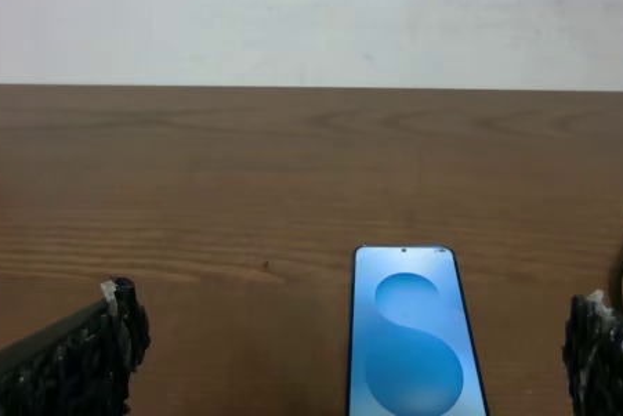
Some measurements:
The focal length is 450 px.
Relative to the gripper, how far over to the left or right is the phone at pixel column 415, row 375? 3 cm right
Give the along-axis distance from the fingertip plane to the phone. approximately 10 cm
Hand frame: the phone's up/down offset from the tool axis? 14 cm down
